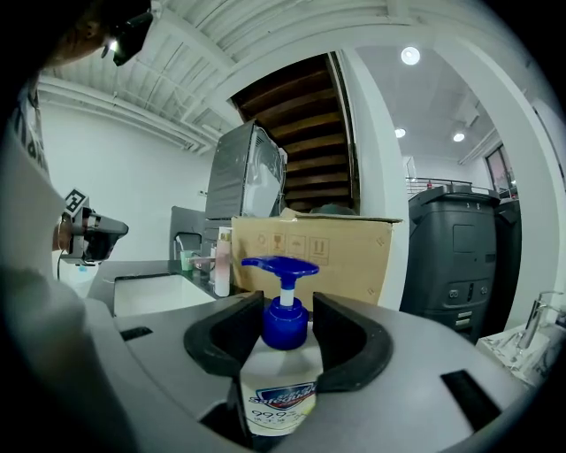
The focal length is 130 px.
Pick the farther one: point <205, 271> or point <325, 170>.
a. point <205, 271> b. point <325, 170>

b

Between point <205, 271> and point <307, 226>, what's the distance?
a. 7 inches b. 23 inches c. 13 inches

b

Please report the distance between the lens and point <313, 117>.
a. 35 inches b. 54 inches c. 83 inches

b

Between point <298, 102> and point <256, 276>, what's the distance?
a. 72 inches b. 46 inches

a

